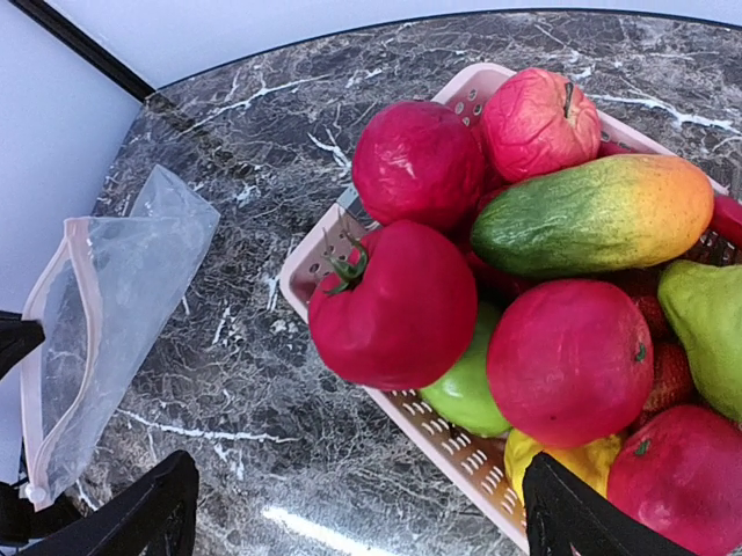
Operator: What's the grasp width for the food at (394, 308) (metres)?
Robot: 0.074 metres
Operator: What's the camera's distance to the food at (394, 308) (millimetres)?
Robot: 151 millimetres
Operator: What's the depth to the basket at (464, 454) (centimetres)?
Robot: 19.4 centimetres
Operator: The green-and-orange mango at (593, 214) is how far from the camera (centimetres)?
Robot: 14.0 centimetres
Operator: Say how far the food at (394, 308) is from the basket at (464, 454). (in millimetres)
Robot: 102 millimetres
